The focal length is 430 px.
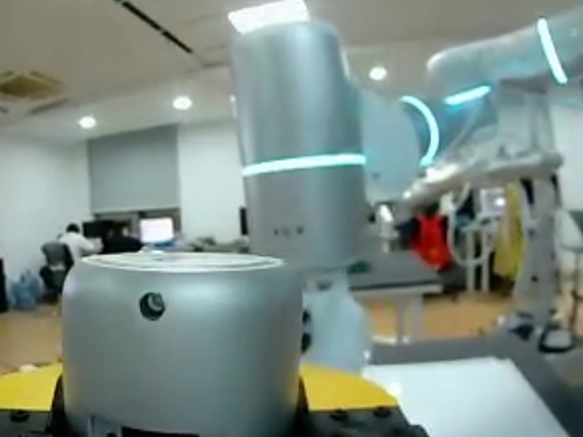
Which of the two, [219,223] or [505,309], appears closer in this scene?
[505,309]

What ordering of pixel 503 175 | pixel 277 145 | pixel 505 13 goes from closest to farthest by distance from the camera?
pixel 277 145, pixel 503 175, pixel 505 13

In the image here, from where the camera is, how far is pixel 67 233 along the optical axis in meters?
4.995

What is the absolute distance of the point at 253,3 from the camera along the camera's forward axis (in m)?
2.907

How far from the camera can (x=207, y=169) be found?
5121 mm

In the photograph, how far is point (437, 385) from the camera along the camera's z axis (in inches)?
23.15

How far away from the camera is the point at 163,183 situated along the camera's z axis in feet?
17.024

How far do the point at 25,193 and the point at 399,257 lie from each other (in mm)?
4651

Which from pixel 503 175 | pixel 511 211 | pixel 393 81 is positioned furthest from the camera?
pixel 393 81

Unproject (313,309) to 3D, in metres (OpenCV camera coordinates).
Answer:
(0.018, 0.066, 0.308)

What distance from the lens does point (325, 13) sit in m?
3.169

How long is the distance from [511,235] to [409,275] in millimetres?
2893

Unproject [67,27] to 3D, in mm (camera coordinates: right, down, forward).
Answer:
(-1673, -1491, 2700)

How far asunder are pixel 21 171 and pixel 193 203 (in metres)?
2.330

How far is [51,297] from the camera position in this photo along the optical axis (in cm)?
480.6

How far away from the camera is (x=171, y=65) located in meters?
3.831

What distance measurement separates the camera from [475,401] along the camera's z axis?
0.513 m

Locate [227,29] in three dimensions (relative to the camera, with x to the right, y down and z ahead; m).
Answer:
(-0.485, -1.584, 3.285)

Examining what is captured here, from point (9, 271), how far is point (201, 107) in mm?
3224

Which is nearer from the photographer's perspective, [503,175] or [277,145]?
[277,145]

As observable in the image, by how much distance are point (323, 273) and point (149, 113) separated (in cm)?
518.8

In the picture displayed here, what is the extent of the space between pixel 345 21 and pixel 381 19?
0.330m

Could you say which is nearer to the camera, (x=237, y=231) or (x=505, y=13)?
(x=505, y=13)
